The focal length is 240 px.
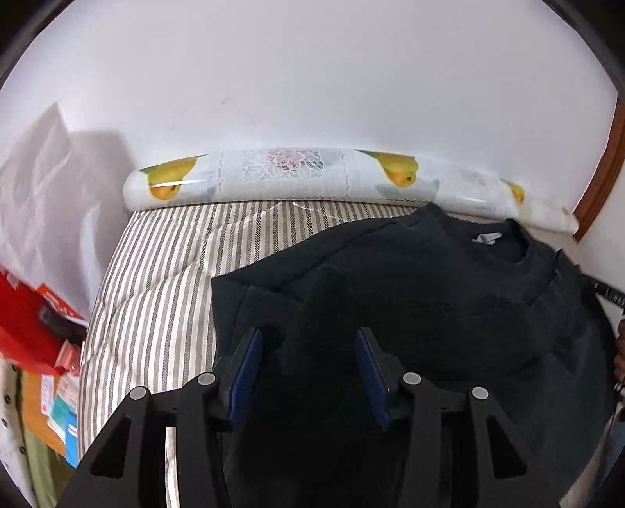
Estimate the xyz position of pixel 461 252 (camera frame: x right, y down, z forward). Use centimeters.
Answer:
(14.9, -1.8, 20.0)

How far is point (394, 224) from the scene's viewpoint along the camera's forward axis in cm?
20.1

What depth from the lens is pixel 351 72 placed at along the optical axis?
0.18m

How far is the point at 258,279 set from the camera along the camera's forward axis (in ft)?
0.52

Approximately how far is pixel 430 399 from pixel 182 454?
7.6 centimetres

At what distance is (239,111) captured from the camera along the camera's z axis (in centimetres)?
20.3

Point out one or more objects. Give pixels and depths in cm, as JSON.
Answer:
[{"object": "striped bed cover", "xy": [156, 293], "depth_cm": 16.6}, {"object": "black knit sweater", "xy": [430, 281], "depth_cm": 17.5}]

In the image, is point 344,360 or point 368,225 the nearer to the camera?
point 344,360

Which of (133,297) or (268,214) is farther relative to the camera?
(268,214)

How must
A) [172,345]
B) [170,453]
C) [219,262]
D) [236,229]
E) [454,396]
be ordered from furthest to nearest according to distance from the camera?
[236,229] > [219,262] > [172,345] > [170,453] > [454,396]

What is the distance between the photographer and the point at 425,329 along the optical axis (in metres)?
0.15

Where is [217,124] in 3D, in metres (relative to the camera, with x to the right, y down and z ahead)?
(-0.098, -0.158, 0.211)

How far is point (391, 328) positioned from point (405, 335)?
0.01 m

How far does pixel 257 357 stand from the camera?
4.17 inches

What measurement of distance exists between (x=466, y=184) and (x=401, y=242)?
16.5cm

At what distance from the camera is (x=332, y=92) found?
19.8cm

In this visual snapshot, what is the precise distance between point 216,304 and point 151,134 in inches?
8.85

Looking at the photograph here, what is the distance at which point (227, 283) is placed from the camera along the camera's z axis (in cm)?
14.7
